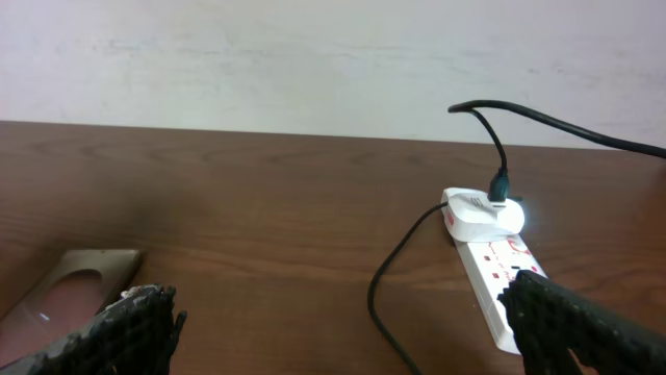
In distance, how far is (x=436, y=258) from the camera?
1.132 feet

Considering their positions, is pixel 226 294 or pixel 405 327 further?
pixel 226 294

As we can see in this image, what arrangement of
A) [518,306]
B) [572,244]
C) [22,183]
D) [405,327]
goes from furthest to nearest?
[22,183] > [572,244] > [405,327] > [518,306]

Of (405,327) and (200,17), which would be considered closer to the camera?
(405,327)

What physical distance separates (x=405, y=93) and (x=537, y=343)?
52.6 centimetres

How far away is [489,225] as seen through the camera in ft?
1.079

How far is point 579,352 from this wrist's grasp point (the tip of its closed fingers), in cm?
5.7

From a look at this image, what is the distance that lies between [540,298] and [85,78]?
0.720 m

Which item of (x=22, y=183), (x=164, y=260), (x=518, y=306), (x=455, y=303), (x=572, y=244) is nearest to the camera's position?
(x=518, y=306)

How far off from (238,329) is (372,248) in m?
0.154

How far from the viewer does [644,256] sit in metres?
0.354

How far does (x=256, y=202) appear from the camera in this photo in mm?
425

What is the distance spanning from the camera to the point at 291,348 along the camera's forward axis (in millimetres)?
259

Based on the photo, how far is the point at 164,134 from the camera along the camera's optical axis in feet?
1.952

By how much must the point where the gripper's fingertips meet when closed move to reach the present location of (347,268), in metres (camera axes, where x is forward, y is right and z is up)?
(0.237, 0.017, -0.046)

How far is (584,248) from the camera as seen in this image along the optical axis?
362 mm

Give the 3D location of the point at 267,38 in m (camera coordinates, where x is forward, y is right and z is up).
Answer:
(0.525, -0.096, 0.231)

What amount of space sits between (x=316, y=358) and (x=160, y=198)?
0.292 m

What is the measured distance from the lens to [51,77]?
1.912ft

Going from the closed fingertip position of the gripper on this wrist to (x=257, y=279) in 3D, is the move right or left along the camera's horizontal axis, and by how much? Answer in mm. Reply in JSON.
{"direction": "left", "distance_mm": 68}

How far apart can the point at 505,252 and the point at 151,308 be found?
0.318 m

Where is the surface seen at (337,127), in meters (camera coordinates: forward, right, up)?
(0.596, 0.014, 0.103)

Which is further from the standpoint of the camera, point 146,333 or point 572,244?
point 572,244

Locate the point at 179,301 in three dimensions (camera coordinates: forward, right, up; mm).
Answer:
(294, -132, -101)

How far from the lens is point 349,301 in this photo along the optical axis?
297mm

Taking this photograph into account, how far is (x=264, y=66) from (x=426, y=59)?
258 millimetres

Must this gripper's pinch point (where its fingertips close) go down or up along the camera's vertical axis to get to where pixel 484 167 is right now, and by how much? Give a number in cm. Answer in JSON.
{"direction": "up", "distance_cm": 6.4}
